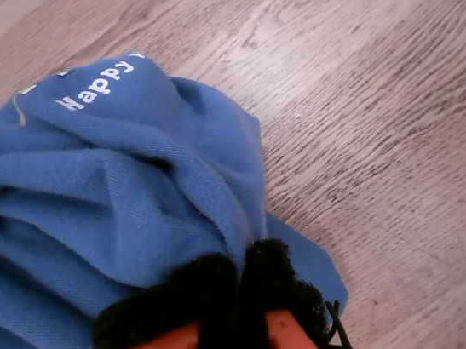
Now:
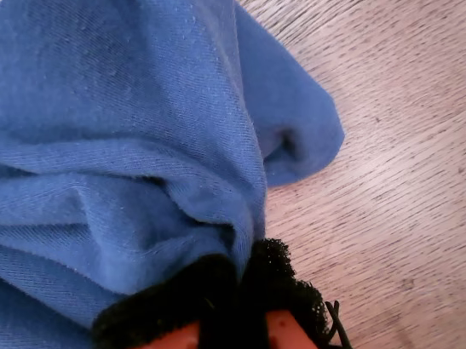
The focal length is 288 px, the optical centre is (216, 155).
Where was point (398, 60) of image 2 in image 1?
[381, 248]
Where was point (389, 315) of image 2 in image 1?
out of view
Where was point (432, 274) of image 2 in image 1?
out of view
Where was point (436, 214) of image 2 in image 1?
out of view
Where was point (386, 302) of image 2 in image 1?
out of view
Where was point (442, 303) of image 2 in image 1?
out of view
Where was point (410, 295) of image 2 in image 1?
out of view
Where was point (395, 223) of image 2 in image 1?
out of view
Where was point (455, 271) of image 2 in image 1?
out of view
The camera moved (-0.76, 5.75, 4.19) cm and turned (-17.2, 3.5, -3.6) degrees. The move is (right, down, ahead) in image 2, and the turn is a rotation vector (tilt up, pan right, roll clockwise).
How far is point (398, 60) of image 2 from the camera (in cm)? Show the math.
Match in image 1: (381, 248)
Lens distortion: small
With the camera's turn undone = (381, 248) rotated by (17.2, -3.5, 3.6) degrees = (348, 166)
Shift in y = 166 - 60 = 106 px
Pixels from centre = 166 - 155 = 11 px
Depth = (focal length × move down - pixels from centre × move ahead) / shift = (288 × 5.75 - 11 × 4.19) / 106 = (1656 - 46.09) / 106 = 1609.91 / 106 = 15.2 cm
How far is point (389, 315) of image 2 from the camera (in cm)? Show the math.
Match in image 1: out of view, so can't triangulate
Estimated depth ≈ 18.1 cm
